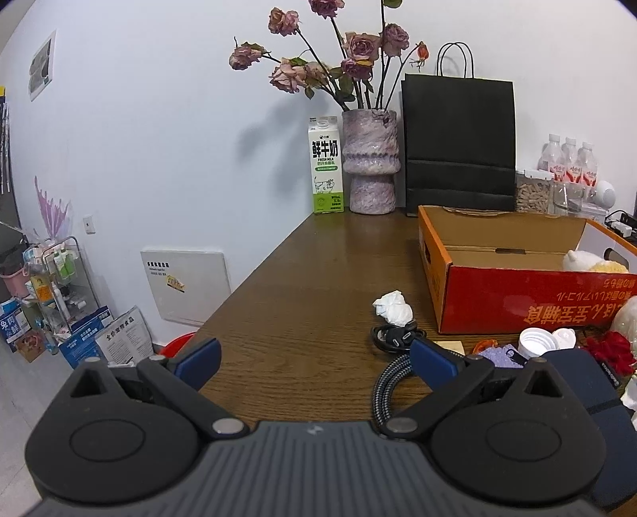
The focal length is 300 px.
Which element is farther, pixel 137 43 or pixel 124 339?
pixel 124 339

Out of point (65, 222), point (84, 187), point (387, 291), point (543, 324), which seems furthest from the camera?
point (65, 222)

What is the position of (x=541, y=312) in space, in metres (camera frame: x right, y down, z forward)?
(0.217, 0.045, 0.223)

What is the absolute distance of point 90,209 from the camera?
1094 mm

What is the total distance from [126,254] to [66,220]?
1.788ft

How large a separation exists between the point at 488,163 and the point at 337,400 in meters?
0.599

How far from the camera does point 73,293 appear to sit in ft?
4.338

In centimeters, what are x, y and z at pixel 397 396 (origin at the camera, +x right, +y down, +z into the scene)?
(6.1, 9.8, 20.3)

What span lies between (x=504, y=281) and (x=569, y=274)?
2.86 inches

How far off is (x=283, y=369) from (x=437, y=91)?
2.039 feet

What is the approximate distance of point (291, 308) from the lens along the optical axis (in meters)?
0.334

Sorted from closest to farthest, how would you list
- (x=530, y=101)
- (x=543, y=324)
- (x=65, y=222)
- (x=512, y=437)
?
(x=512, y=437), (x=543, y=324), (x=530, y=101), (x=65, y=222)

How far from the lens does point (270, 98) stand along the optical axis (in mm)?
726

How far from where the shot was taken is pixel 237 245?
3.111 feet

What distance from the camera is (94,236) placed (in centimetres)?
115.5

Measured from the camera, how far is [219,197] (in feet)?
2.934

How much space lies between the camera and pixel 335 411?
0.198m

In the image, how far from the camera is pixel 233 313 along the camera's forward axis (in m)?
0.331

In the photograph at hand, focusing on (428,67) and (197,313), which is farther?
(197,313)

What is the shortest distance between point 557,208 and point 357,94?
21.16 inches

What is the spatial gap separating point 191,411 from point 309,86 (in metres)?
0.625

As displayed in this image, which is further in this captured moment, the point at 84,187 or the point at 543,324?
the point at 84,187

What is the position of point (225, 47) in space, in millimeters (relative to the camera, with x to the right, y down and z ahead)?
(-270, -654, 680)
